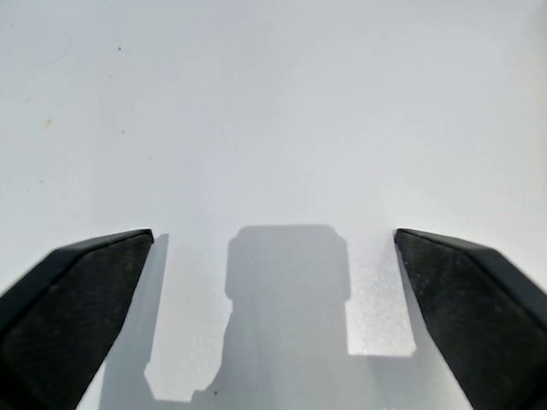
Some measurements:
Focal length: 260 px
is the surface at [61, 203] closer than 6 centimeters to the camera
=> no
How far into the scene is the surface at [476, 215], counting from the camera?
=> About 0.10 meters from the camera.
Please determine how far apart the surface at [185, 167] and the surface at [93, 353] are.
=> roughly 0.08 meters
